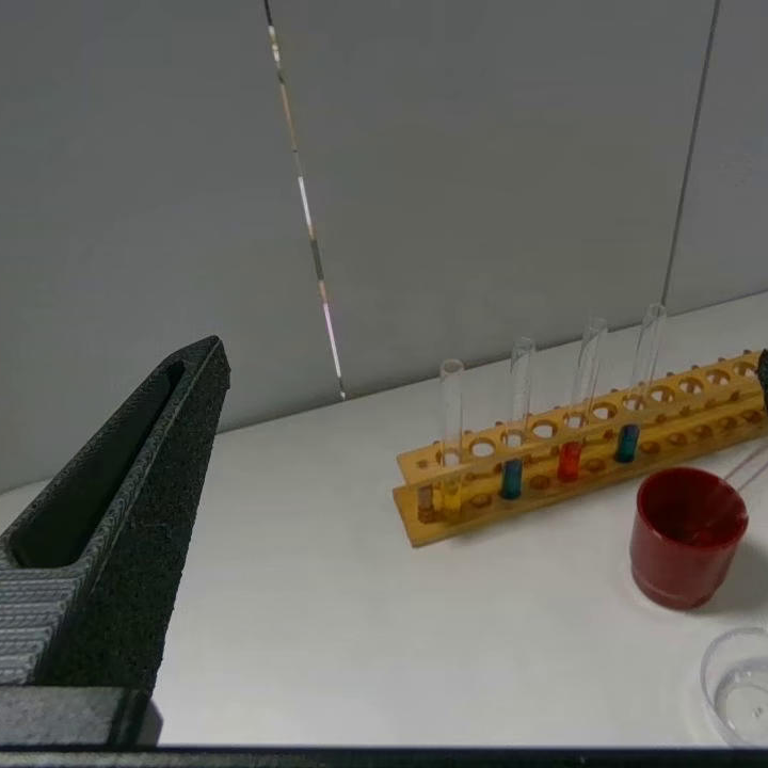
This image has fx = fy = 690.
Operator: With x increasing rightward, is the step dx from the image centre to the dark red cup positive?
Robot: Yes
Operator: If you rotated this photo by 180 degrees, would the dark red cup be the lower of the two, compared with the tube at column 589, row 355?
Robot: No
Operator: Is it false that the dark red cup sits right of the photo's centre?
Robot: No
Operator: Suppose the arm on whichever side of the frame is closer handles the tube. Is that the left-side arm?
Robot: No
